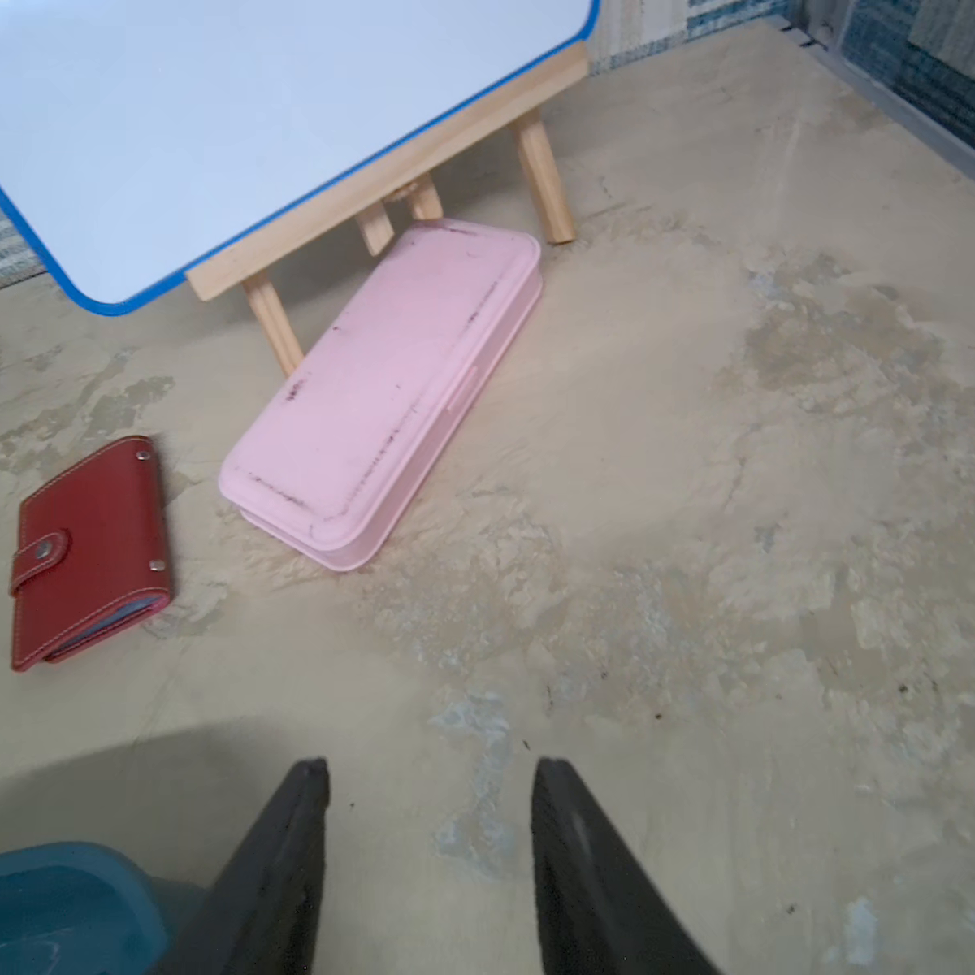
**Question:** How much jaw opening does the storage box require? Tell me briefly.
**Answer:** The storage box is roughly 8.9 cm across.

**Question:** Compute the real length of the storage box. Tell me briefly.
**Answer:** In real life, the storage box is about 20.0 cm long.

